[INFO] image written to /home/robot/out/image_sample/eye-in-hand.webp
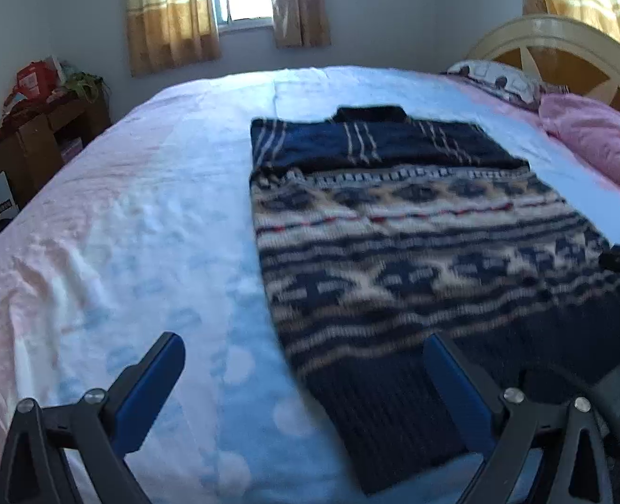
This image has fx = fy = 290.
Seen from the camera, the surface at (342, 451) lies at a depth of thirteen centimetres.
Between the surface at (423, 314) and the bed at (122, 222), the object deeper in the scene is the bed at (122, 222).
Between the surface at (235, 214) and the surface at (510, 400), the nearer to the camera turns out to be the surface at (510, 400).
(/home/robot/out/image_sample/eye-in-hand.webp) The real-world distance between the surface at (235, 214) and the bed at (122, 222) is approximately fifteen centimetres.
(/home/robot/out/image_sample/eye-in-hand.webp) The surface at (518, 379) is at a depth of fourteen centimetres.
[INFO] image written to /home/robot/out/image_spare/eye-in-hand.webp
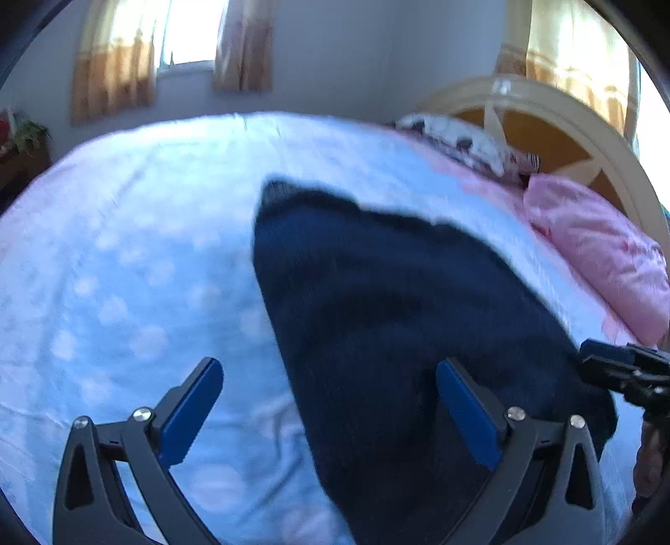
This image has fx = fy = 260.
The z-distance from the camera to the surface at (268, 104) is one hundred thirty-eight centimetres.
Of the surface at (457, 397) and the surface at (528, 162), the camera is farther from the surface at (528, 162).
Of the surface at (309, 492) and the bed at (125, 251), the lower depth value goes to the surface at (309, 492).
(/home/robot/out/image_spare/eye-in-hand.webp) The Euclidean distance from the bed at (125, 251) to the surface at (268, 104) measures one hundred sixty-nine centimetres.
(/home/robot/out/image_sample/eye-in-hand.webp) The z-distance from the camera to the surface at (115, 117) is one hundred seventy-three centimetres.
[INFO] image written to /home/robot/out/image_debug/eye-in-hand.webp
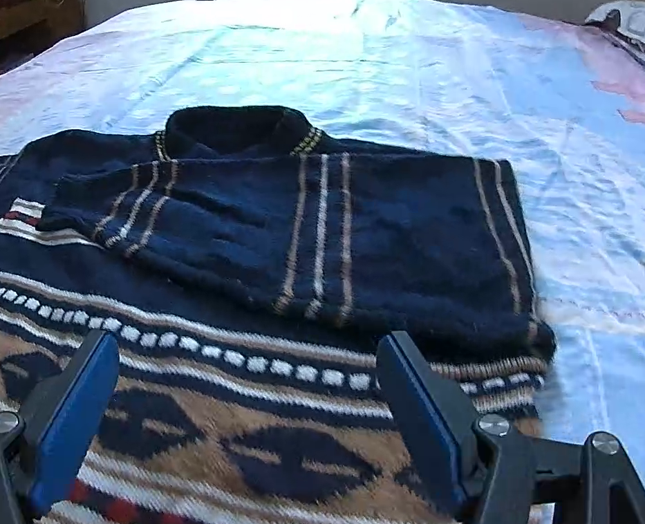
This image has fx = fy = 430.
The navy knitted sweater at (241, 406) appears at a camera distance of nineteen centimetres.
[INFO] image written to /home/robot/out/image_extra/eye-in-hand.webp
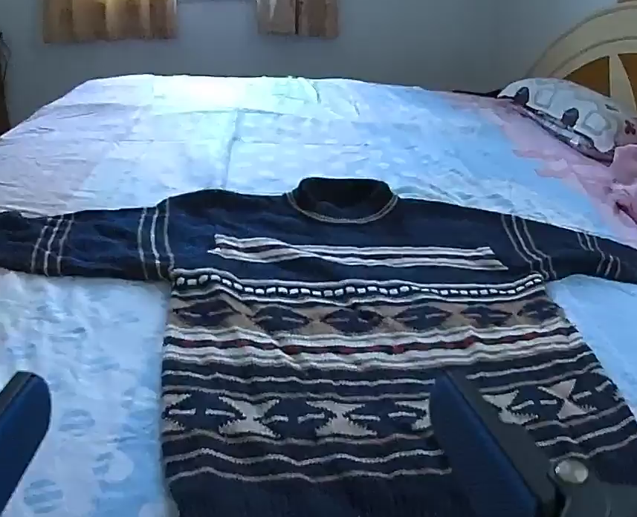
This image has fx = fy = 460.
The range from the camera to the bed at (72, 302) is forty centimetres.
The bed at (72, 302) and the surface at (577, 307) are fifty-seven centimetres apart.
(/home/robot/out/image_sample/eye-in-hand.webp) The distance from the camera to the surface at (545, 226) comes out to twenty-five centimetres.
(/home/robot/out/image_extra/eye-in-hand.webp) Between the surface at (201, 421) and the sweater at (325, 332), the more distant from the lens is the sweater at (325, 332).
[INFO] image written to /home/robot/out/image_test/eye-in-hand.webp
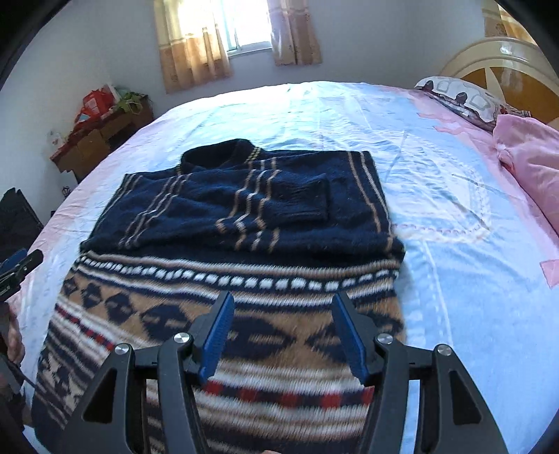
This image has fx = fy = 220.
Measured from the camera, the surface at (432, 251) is seventeen centimetres away.
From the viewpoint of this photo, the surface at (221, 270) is eighteen centimetres away.
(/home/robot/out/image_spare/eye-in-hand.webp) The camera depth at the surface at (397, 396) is eleven centimetres.
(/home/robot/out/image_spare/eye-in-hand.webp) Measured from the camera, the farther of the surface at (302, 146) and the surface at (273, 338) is the surface at (302, 146).
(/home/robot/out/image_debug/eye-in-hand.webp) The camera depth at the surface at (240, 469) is sixteen centimetres.
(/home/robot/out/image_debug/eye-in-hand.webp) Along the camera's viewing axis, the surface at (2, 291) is twenty-three centimetres out.
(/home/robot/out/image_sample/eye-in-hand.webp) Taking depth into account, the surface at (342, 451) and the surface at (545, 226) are thirty-one centimetres apart.
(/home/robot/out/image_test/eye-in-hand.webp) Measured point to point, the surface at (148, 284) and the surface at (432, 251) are twenty-eight centimetres apart.
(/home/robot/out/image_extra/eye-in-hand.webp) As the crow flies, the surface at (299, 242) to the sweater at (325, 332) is fifteen centimetres.
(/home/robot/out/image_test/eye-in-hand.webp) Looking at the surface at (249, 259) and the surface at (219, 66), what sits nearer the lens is the surface at (249, 259).
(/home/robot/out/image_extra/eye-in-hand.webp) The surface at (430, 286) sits fifty centimetres from the camera.
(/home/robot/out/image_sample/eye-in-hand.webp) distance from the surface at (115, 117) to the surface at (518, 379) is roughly two hundred fifty-nine centimetres
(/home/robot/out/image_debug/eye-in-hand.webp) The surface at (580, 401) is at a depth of nineteen centimetres.
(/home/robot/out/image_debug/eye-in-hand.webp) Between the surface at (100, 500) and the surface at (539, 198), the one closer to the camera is the surface at (100, 500).
